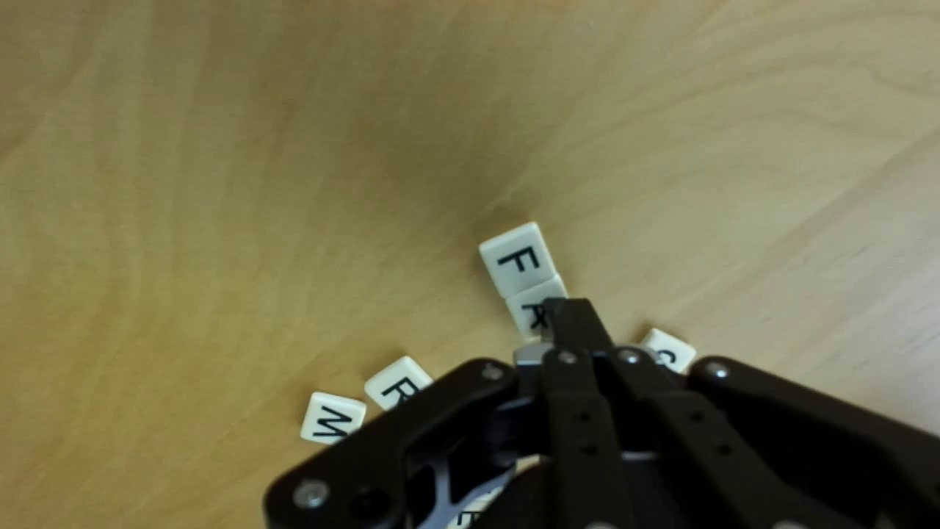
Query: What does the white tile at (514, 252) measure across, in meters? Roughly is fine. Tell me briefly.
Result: The white tile at (514, 252) has a width of 0.02 meters.
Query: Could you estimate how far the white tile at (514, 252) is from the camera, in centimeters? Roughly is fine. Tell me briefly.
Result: The range from the camera to the white tile at (514, 252) is 16 centimeters.
